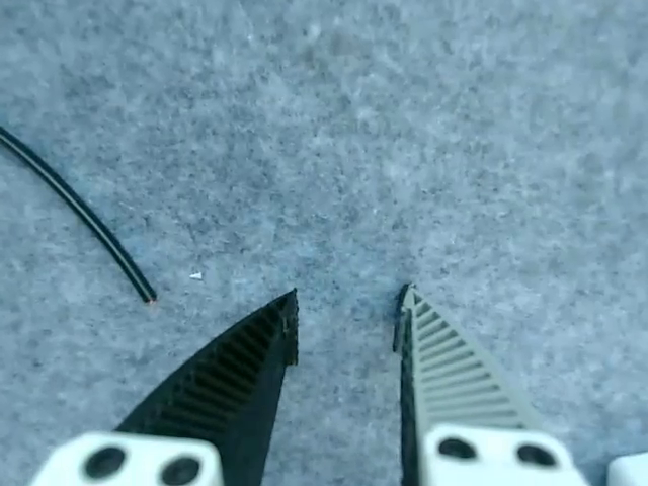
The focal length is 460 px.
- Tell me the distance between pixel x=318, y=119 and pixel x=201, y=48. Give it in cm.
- 3.2 cm
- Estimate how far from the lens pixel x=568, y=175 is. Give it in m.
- 0.106 m
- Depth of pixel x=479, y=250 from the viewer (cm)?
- 11.3 cm
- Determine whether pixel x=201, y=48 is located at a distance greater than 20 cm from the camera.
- nope
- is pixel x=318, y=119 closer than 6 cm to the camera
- nope
